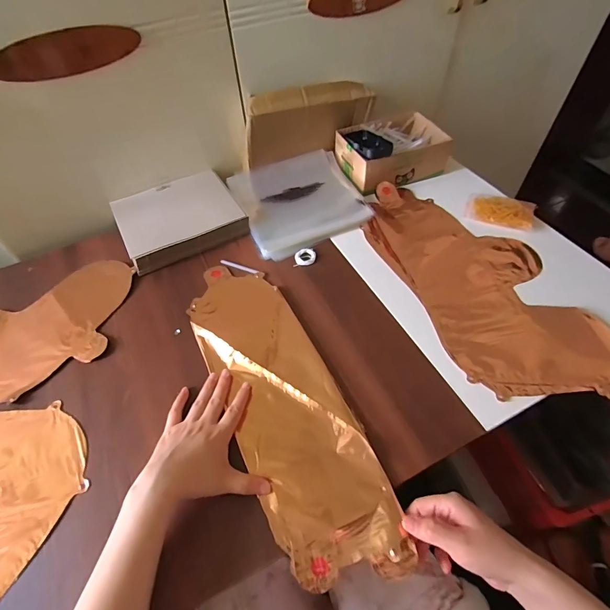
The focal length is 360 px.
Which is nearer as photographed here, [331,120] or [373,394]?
[373,394]

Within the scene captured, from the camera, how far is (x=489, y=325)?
492 mm

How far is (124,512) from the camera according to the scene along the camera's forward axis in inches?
12.81

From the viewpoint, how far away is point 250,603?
0.423m

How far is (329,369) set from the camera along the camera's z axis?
1.516 feet

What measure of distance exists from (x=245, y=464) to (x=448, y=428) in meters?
0.233

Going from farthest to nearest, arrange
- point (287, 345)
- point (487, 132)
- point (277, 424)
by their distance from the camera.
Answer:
point (487, 132) > point (287, 345) > point (277, 424)

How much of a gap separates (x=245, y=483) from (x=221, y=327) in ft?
0.665

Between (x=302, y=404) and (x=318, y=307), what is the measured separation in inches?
5.78

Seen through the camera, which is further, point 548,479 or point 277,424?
point 548,479

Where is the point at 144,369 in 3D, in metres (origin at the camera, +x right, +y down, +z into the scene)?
(-0.213, 0.085, 0.472)

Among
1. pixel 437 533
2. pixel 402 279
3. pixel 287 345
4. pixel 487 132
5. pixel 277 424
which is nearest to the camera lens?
pixel 437 533

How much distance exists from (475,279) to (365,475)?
337mm

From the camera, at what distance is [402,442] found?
0.403 metres

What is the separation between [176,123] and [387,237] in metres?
0.593

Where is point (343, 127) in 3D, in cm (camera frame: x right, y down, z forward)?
(7.4, -34.3, 68.9)

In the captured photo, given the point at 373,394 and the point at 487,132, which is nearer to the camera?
the point at 373,394

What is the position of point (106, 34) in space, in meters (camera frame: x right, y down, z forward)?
(-0.275, -0.375, 0.495)

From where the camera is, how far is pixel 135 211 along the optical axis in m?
0.610

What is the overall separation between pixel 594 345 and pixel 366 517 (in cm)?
37.4

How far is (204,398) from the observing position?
43.1 cm

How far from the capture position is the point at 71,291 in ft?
1.839

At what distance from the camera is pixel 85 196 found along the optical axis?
2.489ft
